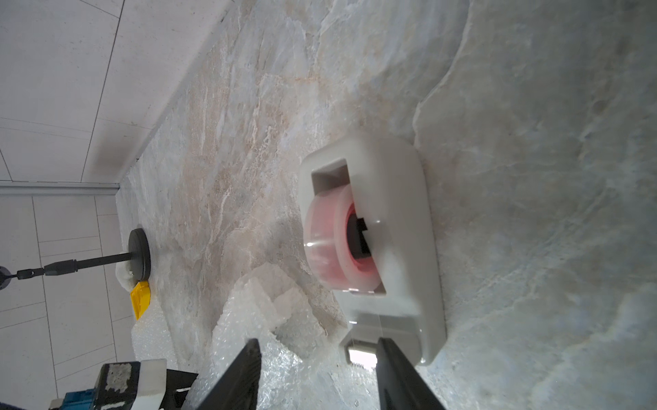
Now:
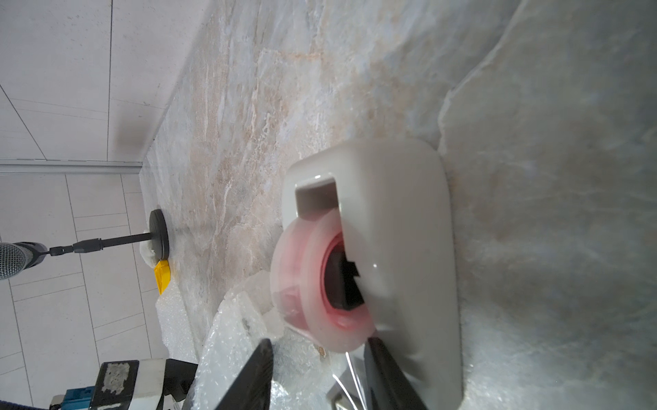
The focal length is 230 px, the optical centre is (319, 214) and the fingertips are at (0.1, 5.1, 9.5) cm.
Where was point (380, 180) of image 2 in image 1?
[379, 159]
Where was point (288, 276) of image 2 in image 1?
[321, 238]
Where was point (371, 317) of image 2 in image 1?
[379, 263]
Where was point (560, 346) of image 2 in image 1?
[508, 274]
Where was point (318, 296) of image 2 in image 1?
[346, 250]
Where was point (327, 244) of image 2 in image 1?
[346, 211]
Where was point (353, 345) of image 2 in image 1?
[373, 285]
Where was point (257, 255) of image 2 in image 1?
[256, 255]
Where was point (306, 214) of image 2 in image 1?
[322, 193]
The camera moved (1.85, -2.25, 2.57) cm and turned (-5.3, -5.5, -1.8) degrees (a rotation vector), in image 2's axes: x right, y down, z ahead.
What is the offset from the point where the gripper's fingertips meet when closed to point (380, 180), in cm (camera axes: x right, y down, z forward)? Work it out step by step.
Same point in image 1: (379, 159)
Lens distortion: small
Without the rotation = (379, 159) rotated by (5.3, 5.5, 1.8) degrees = (407, 136)
Parallax in y = 136 − 180 = -44 px
Pixels from centre = 136 − 214 = -78 px
Depth = (focal length × move down − pixels from centre × move ahead) ÷ parallax = (230 × (-2.25) − (-78) × 2.57) ÷ (-44) = (-517.5 − (-200.46)) ÷ (-44) = -317.04 ÷ (-44) = 7.2 cm
Right of the camera = (x − centre x) × depth ÷ focal length = (380 − 319) × 7.2 ÷ 230 = 1.9 cm
Down from the camera = (y − centre y) × depth ÷ focal length = (180 − 214) × 7.2 ÷ 230 = -1.1 cm
Offset = (right, down, depth) − fingertips = (1.9, -1.1, 7.2) − (0.1, 5.1, 9.5) = (1.8, -6.2, -2.3) cm
Would the fingertips close on that exact spot? no
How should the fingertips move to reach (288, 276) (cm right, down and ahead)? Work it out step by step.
Same point in image 1: (321, 238)
Lens distortion: small
Without the rotation = (321, 238) rotated by (5.3, 5.5, 1.8) degrees = (343, 217)
Parallax in y = 217 − 276 = -59 px
Pixels from centre = 217 − 214 = 3 px
Depth = (focal length × move down − pixels from centre × move ahead) ÷ parallax = (230 × (-2.25) − 3 × 2.57) ÷ (-59) = (-517.5 − 7.71) ÷ (-59) = -525.21 ÷ (-59) = 8.9 cm
Right of the camera ≈ -1.2 cm
Down from the camera ≈ 2.2 cm
Offset = (right, down, depth) − fingertips = (-1.2, 2.2, 8.9) − (0.1, 5.1, 9.5) = (-1.3, -2.9, -0.6) cm
Would the fingertips close on that exact spot? no
